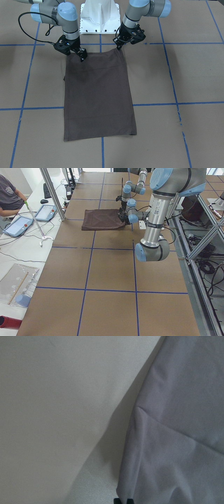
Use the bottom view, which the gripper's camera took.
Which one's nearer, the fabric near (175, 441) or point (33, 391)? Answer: point (33, 391)
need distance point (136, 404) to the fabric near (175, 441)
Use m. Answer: 0.07 m
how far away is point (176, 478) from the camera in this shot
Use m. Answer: 0.19 m
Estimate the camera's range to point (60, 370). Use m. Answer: 0.17 m
